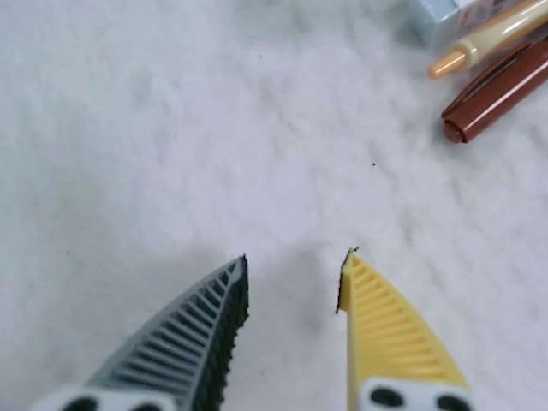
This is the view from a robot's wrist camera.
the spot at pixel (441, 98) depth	0.154 m
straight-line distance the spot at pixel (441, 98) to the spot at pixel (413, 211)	0.048 m
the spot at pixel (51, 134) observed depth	0.188 m
